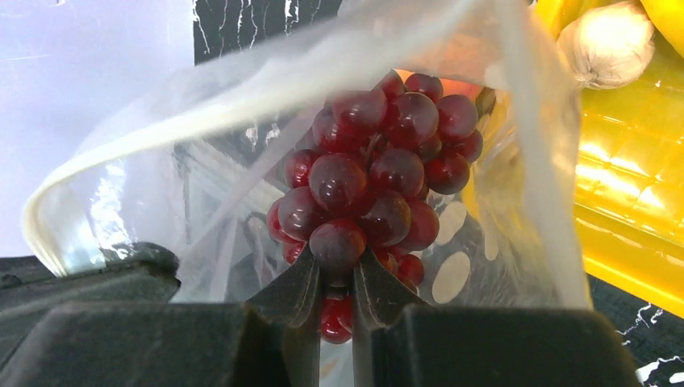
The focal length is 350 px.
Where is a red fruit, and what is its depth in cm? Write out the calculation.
Pixel: (448, 169)
Edges: (430, 188), (464, 158)
Size in the image = sqrt((464 - 430)**2 + (188 - 158)**2) = 45 px
Real size ~ 1.9 cm
Depth = focal length * real size / size in the image = 350 * 1.9 / 45 = 14.8 cm
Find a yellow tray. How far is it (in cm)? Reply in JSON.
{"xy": [630, 168], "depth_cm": 22.7}
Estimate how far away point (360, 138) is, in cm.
12.8
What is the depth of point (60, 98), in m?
0.406
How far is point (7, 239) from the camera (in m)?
0.435
